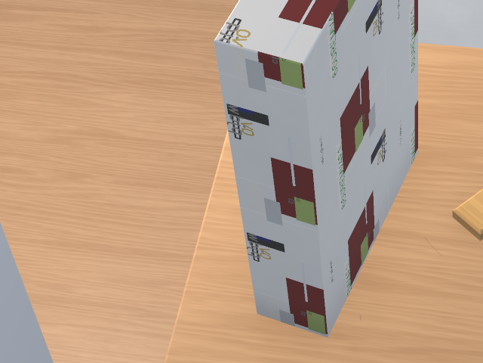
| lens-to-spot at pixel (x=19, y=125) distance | 2.2 m |
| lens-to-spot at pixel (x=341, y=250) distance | 1.0 m |
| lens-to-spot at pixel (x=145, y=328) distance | 2.0 m |
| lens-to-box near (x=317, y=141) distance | 0.9 m |
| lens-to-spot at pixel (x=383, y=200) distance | 1.1 m |
